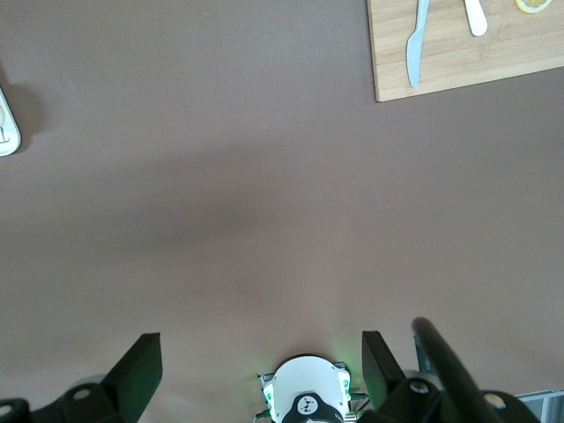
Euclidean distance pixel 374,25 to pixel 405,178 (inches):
9.9
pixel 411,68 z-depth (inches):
20.6
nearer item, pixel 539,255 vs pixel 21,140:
pixel 21,140
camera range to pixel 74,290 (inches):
25.5
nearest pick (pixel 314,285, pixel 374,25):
pixel 374,25
